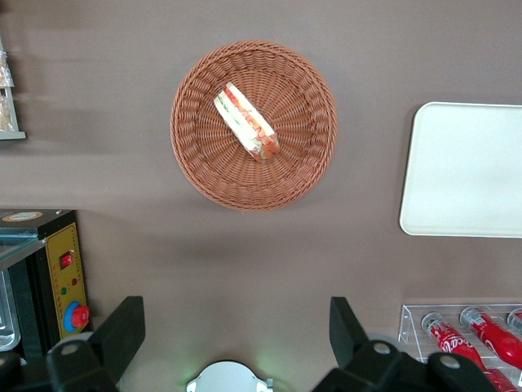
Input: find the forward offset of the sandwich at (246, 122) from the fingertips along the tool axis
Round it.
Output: Along where the gripper points, the separation between its tips and the sandwich at (246, 122) is 37 cm.
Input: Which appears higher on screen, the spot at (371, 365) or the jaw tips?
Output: In the picture, the jaw tips appear higher than the spot at (371, 365).
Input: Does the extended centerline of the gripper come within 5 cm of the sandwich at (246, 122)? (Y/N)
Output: N.
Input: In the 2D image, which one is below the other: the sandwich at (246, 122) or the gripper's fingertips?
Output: The gripper's fingertips appear below the sandwich at (246, 122) in the 2D image.
